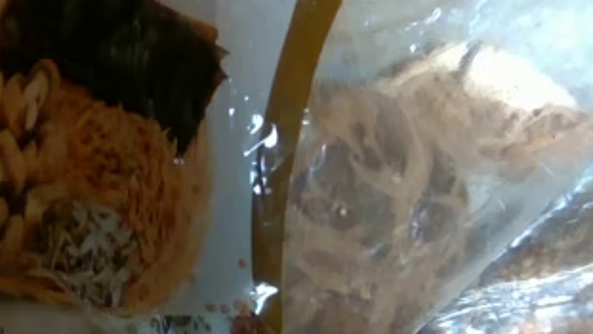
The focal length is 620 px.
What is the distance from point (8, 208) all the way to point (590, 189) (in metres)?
0.09

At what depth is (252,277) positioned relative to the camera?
0.254ft

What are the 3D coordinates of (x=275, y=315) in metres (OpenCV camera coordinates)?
(-0.003, 0.019, 0.079)

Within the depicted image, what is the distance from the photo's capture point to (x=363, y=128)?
85mm

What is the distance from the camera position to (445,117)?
9.0cm

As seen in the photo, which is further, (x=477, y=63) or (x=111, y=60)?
(x=477, y=63)

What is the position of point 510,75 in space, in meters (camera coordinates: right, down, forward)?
(0.032, -0.014, 0.095)

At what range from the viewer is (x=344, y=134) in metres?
0.08

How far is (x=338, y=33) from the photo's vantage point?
0.09m

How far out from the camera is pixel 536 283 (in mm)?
102

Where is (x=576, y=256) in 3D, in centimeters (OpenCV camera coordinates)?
(4.5, 1.5, 10.4)

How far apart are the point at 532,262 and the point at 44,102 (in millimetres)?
77

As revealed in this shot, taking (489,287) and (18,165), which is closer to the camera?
(18,165)

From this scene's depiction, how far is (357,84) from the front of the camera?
0.09 metres

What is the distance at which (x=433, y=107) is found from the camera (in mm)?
90

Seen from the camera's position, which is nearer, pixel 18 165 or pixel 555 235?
pixel 18 165

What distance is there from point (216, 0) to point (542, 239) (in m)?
0.06

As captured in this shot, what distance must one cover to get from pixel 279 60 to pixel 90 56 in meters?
0.02

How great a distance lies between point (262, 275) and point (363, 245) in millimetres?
15

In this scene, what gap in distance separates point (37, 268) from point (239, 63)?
0.03 metres

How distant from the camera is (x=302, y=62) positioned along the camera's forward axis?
8.1cm
